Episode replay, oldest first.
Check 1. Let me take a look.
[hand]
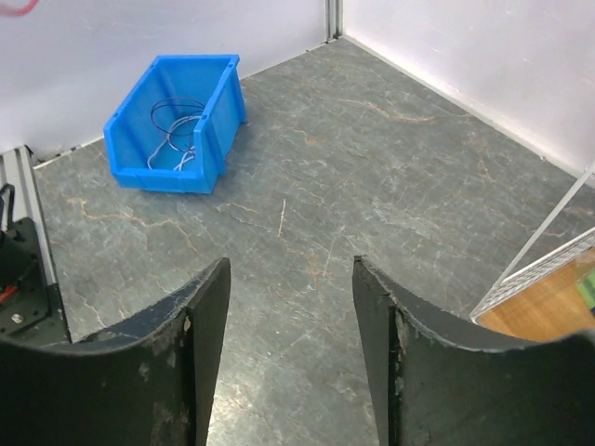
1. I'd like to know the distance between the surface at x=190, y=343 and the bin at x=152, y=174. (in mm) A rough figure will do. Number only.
485
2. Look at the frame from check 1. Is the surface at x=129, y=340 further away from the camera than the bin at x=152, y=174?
no
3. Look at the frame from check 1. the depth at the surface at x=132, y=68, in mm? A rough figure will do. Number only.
711
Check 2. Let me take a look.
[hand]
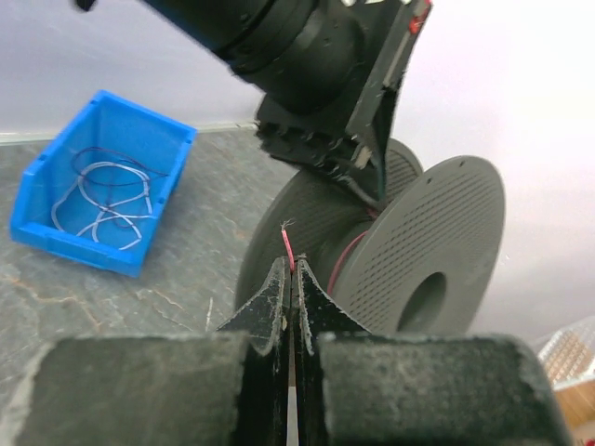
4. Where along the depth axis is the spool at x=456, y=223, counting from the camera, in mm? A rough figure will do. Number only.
214
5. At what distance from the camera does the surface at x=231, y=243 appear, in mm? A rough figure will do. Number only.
617
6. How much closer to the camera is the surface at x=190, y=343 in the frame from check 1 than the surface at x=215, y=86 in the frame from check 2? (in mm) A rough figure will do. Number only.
693
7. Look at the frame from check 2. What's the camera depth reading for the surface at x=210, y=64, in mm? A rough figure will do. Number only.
732
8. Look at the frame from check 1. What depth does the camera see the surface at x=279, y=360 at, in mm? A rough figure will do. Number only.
409
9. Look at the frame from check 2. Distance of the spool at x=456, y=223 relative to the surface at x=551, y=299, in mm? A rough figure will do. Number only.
504
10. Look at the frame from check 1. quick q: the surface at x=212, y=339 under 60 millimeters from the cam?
no
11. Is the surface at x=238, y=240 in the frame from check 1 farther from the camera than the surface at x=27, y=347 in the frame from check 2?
yes
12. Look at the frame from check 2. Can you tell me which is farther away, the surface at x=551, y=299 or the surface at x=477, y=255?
surface at x=551, y=299
